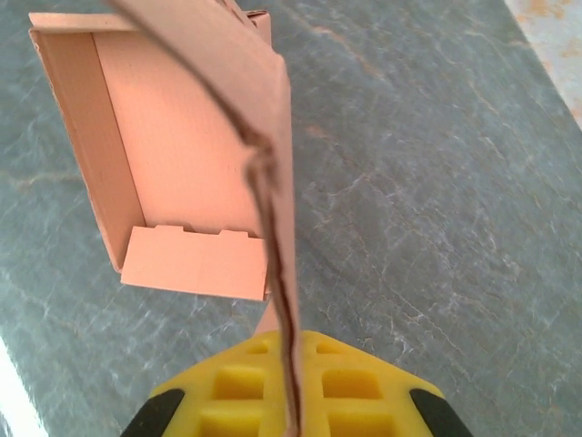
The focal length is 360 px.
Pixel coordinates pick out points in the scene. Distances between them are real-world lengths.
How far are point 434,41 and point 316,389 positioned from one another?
44.0cm

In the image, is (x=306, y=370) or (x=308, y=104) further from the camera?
(x=308, y=104)

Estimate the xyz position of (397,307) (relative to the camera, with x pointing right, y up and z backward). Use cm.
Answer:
(9.4, -8.3, -32.2)

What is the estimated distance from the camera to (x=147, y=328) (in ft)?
0.847

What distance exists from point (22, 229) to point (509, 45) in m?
0.550

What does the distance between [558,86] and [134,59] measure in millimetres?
508

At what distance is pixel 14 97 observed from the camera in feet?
0.863

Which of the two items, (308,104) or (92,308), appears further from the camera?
(308,104)

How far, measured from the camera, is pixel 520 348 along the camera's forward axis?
0.353 meters

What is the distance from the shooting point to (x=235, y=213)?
23.7 centimetres

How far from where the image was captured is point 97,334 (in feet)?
0.813

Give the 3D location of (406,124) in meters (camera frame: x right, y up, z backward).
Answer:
(0.116, 0.095, -0.368)

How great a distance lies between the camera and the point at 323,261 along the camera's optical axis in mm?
310

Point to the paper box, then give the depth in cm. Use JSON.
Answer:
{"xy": [182, 155], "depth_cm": 21.7}

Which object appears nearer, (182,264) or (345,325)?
(182,264)

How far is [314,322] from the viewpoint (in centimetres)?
29.7

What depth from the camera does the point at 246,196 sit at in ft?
0.750

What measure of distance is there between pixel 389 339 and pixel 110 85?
0.285m
